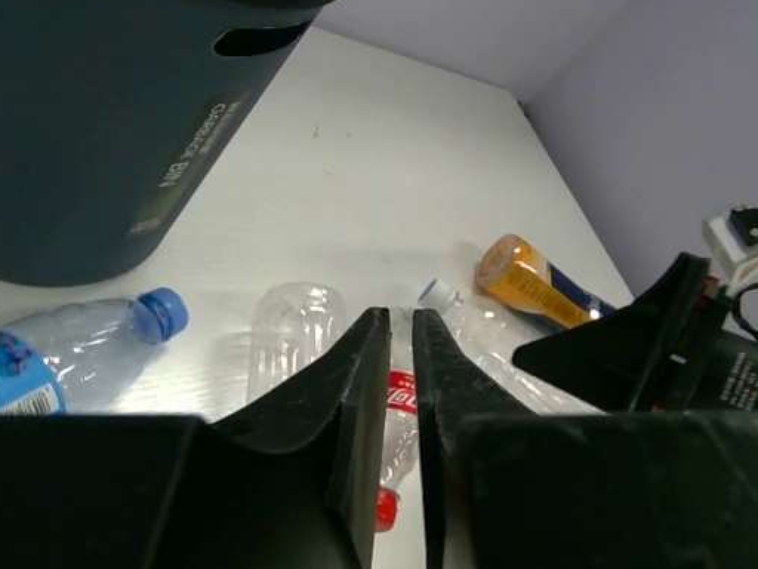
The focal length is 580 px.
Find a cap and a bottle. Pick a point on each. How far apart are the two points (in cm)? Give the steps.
Cap: at (390, 498), depth ≈ 35.8 cm
Bottle: at (70, 357), depth ≈ 32.9 cm
Offset across the image ≈ 20.4 cm
Depth offset = 35.8 - 32.9 = 2.9 cm
Straight-line distance = √(offset across the image² + depth offset²) = √(20.4² + 2.9²) = 20.6 cm
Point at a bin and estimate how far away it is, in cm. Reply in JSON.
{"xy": [123, 22], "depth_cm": 21.0}
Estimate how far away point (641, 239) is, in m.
0.869
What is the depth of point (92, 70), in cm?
22.5
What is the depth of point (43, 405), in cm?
28.5
